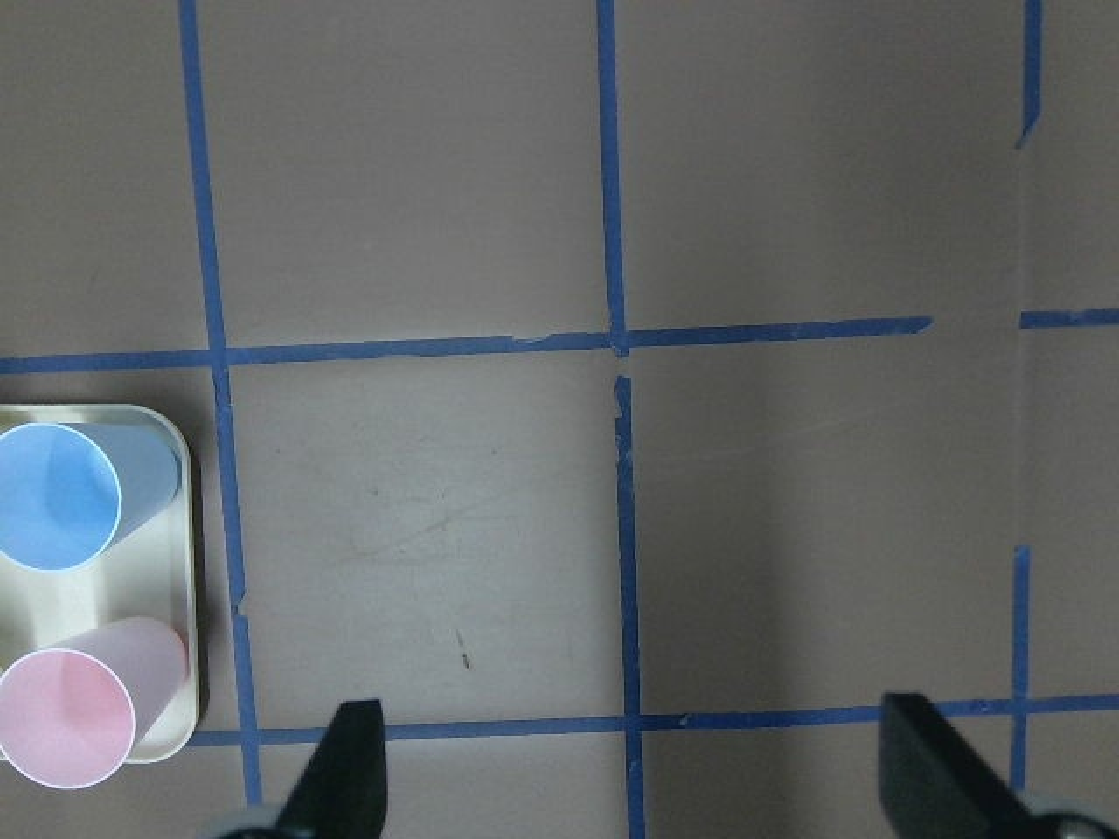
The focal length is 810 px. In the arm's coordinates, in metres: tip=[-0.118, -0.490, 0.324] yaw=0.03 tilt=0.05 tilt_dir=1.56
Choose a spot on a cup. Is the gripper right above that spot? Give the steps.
Cup: pixel (83, 485)
Where the gripper would land: (589, 484)
Gap right in the picture ≈ -0.298 m
Gap up in the picture ≈ 0.009 m
Picture right, in the arm's axes = (cos(yaw), sin(yaw)) = (cos(0.03), sin(0.03)) = (1.000, 0.030)
Picture up, in the arm's axes = (-sin(yaw), cos(yaw)) = (-0.030, 1.000)
Move = gap right × picture right + gap up × picture up = -0.298 × (1.000, 0.030) + 0.009 × (-0.030, 1.000) = (-0.298, 0.000) m
Goal = tip + move = (-0.118, -0.490) + (-0.298, 0.000) = (-0.416, -0.490) m
Length of the move = √((-0.298)² + 0.000²) = 0.298 m
Lined up (within 0.02 m)? 0.298 ≥ 0.02, so no
